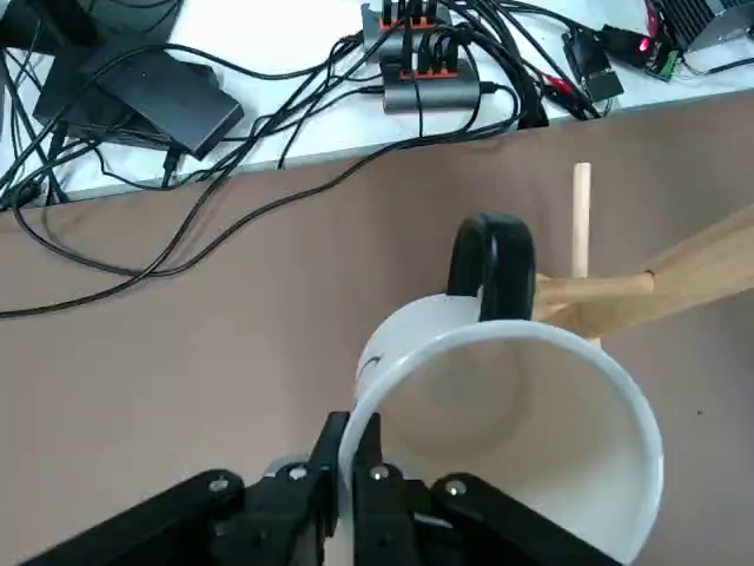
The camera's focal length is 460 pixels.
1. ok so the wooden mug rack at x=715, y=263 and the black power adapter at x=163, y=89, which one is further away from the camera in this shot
black power adapter
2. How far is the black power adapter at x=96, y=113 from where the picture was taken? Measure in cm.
41.9
